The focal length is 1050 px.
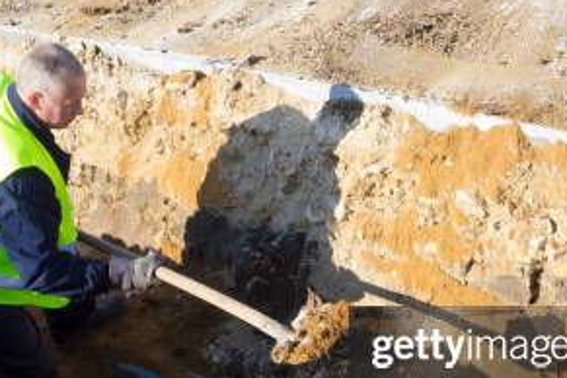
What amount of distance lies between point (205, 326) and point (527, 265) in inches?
83.7

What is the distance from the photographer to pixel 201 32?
291 inches

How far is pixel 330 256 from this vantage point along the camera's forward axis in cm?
616

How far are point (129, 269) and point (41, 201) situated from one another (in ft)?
1.86

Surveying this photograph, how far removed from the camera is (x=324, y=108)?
20.6 feet

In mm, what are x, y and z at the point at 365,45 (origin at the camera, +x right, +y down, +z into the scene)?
(514, -901, 6705)

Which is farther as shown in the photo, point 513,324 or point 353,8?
point 353,8

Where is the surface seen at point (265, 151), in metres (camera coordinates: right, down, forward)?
(-0.11, -0.23, 6.50)

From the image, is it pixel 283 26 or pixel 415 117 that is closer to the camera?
pixel 415 117

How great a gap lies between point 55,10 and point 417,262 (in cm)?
409

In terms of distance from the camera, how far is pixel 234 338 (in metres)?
6.43

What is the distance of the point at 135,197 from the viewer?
280 inches

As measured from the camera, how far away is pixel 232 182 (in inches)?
260

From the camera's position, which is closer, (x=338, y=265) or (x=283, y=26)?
(x=338, y=265)

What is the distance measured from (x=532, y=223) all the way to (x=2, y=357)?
2782 millimetres

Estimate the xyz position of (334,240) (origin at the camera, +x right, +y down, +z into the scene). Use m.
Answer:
(0.29, 0.30, 6.15)

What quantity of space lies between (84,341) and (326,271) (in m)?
1.75

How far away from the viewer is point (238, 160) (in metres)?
6.59

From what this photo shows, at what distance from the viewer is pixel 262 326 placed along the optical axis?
197 inches

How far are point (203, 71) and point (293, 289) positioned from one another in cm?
162

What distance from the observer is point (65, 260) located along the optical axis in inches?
186
